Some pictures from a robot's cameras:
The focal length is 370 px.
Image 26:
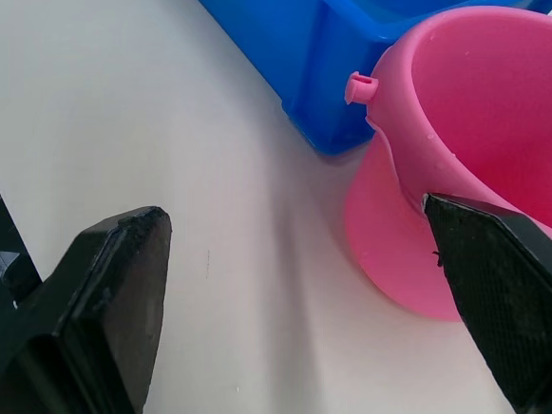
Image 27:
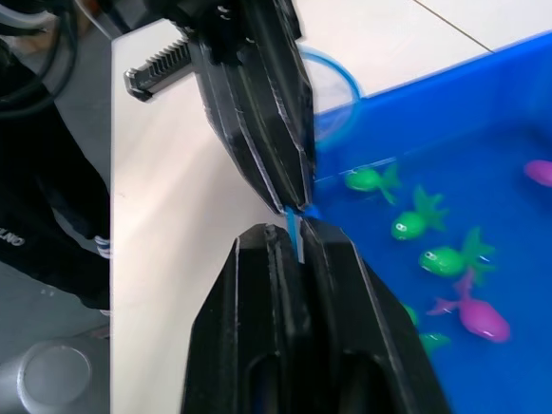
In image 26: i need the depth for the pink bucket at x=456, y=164 about 0.103 metres
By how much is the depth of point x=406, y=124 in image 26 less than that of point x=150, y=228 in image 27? 0.211 metres
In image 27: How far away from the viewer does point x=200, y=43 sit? about 0.114 metres
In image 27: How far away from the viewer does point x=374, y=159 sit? about 0.264 metres
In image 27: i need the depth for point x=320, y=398 about 0.062 metres
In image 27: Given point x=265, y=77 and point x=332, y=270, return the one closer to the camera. point x=332, y=270
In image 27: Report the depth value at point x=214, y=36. about 0.112 metres
